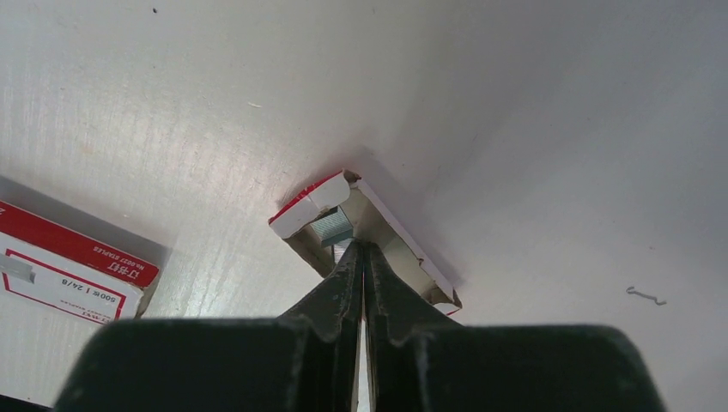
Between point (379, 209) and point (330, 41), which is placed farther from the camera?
point (379, 209)

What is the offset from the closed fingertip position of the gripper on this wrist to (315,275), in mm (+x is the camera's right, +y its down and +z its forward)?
(-20, 12, 8)

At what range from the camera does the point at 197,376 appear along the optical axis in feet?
0.10

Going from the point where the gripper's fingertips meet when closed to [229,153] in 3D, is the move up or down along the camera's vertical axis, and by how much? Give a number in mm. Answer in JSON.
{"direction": "up", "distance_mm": 36}

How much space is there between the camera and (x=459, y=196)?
140 mm

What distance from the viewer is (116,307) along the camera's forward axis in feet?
0.47

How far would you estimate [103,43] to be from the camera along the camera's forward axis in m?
0.11

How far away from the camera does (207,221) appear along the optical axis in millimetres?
145

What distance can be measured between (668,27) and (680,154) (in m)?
0.05

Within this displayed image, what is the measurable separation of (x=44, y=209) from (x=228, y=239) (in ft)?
0.23

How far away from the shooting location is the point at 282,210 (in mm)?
137

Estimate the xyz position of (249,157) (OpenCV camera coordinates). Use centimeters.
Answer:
(-4.2, -1.8, 13.3)

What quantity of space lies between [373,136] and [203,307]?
0.11 meters

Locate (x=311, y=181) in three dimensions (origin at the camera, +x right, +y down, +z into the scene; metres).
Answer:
(-0.021, -0.009, 0.137)

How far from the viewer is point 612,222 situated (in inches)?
5.76

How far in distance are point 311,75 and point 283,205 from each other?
0.163 ft

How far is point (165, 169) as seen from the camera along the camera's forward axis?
134 mm

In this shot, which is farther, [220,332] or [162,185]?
[162,185]

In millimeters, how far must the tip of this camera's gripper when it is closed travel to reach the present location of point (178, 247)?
75

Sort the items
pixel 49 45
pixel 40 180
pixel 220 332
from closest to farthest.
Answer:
pixel 220 332, pixel 49 45, pixel 40 180

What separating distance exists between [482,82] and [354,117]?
4.4 cm

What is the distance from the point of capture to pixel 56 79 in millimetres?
119

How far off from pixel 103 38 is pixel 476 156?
0.13m

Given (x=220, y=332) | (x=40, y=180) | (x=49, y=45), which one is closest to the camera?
(x=220, y=332)

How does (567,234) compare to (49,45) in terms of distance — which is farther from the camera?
(567,234)

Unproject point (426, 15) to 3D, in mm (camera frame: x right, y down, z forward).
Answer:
(18, -58, 112)

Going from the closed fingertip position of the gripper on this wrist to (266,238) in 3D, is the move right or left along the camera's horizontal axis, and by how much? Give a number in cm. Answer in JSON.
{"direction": "left", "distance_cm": 3.9}
